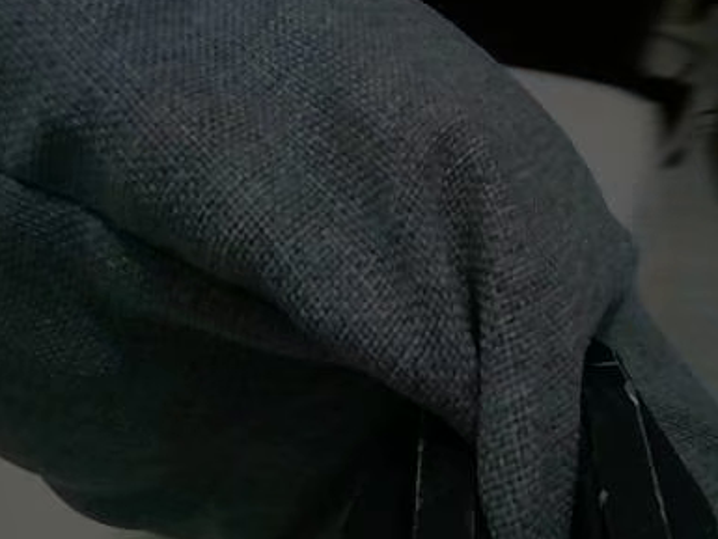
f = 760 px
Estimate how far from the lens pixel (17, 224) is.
94 millimeters
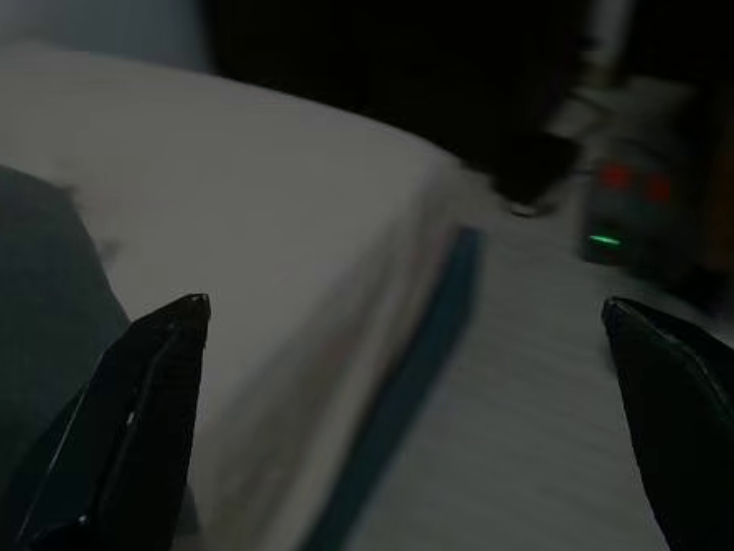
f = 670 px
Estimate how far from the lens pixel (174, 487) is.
93 millimeters
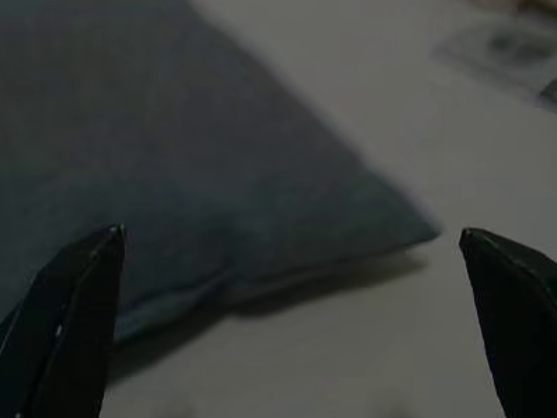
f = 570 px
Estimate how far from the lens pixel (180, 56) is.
243 millimeters
